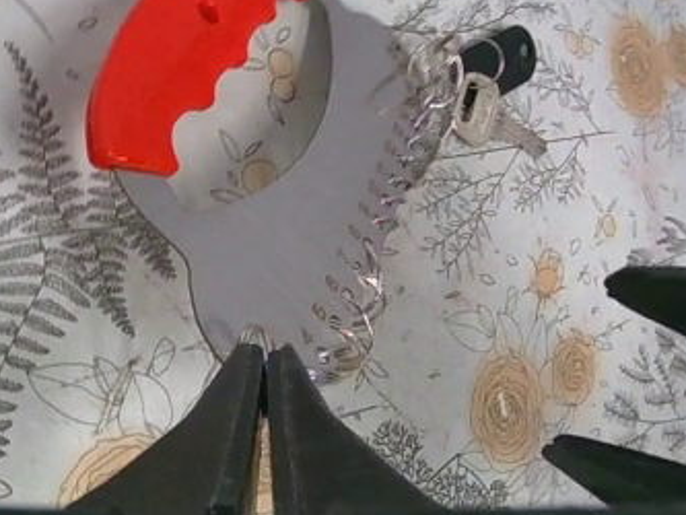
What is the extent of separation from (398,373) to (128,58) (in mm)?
130

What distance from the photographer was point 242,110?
229mm

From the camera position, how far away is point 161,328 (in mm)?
207

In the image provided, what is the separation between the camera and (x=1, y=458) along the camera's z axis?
0.586 ft

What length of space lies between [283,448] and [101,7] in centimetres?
14.9

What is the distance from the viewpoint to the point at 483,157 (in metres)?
0.29

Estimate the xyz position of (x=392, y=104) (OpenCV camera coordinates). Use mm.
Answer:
(15, -46, 245)

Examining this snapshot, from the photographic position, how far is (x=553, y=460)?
0.20 meters

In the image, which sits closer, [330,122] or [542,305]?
[330,122]

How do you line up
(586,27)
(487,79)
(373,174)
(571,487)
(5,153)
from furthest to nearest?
1. (586,27)
2. (571,487)
3. (487,79)
4. (373,174)
5. (5,153)

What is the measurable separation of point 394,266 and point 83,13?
122mm

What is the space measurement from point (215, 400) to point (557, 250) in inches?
8.93

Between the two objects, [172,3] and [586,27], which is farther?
[586,27]

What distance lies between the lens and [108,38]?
0.20m

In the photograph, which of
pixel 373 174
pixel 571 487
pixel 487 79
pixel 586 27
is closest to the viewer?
pixel 373 174

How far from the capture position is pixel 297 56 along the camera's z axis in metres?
0.24

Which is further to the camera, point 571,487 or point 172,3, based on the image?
point 571,487

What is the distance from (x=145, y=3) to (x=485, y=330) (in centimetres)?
16.1

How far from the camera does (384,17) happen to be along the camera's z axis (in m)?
0.27

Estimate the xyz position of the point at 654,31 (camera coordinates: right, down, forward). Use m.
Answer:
(0.141, -0.103, 0.375)

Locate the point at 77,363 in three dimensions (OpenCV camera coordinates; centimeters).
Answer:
(-6.5, 2.6, 19.2)

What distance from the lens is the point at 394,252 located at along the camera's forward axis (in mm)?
262

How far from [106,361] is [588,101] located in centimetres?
23.1
